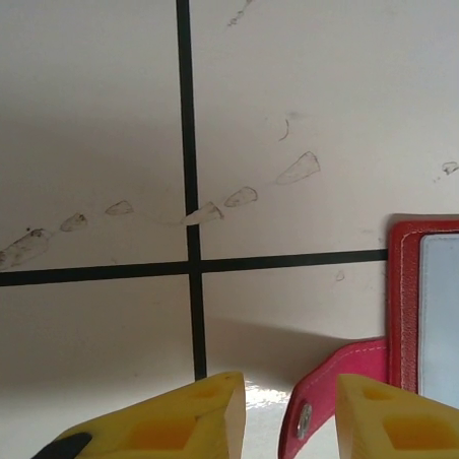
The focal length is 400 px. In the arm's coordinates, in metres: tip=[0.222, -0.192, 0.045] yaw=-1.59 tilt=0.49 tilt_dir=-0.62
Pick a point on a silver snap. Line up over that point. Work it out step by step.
Silver snap: pixel (305, 415)
Going straight down, the gripper lands at: (255, 344)
Offset right in the image: about 0.014 m
Offset up in the image: about -0.024 m
Image right, in the arm's axes = (cos(yaw), sin(yaw)) = (cos(-1.59), sin(-1.59)) = (-0.019, -1.000)
Image up, in the arm's axes = (-sin(yaw), cos(yaw)) = (1.000, -0.019)
Move = offset right * image right + offset up * image up = 0.014 * (-0.019, -1.000) + (-0.024) * (1.000, -0.019) = (-0.024, -0.014) m
New position = tip + move = (0.222, -0.192) + (-0.024, -0.014) = (0.198, -0.206) m
Length of the move = sqrt((-0.024)^2 + (-0.014)^2) = 0.028 m
Lined up before the move (within 0.02 m)? 0.028 >= 0.02, so no
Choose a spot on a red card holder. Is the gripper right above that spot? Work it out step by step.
Red card holder: pixel (386, 359)
Going straight down, the gripper lands at: (255, 344)
Offset right in the image: about 0.046 m
Offset up in the image: about -0.009 m
Image right, in the arm's axes = (cos(yaw), sin(yaw)) = (cos(-1.59), sin(-1.59)) = (-0.019, -1.000)
Image up, in the arm's axes = (-sin(yaw), cos(yaw)) = (1.000, -0.019)
Move = offset right * image right + offset up * image up = 0.046 * (-0.019, -1.000) + (-0.009) * (1.000, -0.019) = (-0.010, -0.046) m
New position = tip + move = (0.222, -0.192) + (-0.010, -0.046) = (0.212, -0.238) m
Length of the move = sqrt((-0.010)^2 + (-0.046)^2) = 0.047 m
Lined up (within 0.02 m)? 0.047 >= 0.02, so no
